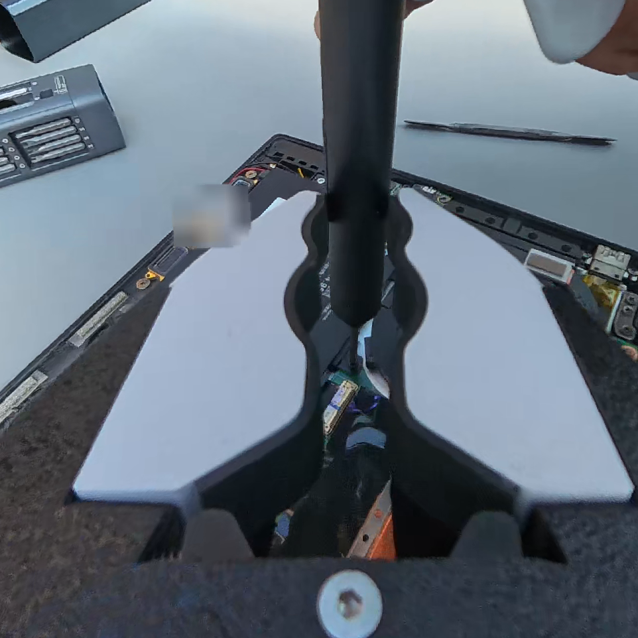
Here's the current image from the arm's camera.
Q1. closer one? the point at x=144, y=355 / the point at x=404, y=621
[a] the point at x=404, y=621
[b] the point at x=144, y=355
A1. [a]

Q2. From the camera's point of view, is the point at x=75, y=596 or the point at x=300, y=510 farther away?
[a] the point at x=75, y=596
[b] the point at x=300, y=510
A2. [b]

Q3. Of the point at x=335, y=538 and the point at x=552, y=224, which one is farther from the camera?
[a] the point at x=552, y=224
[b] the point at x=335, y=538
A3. [a]

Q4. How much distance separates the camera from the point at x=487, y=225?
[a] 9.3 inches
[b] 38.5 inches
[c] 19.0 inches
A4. [a]

